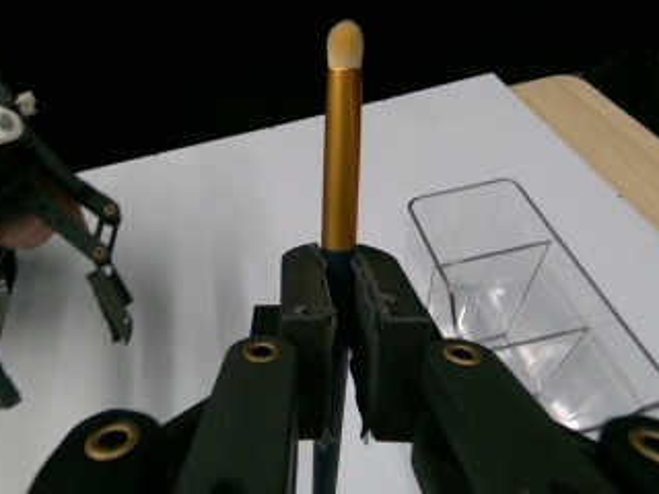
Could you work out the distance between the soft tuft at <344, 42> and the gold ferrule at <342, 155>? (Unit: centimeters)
~2.1 cm.
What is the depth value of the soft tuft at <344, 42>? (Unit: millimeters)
~84 mm.
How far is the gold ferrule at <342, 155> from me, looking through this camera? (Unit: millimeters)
~90 mm.
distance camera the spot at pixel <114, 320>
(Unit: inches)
~8.2 in.
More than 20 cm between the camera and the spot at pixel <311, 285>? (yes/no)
No.
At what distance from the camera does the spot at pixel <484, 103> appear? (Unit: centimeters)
~47.1 cm.
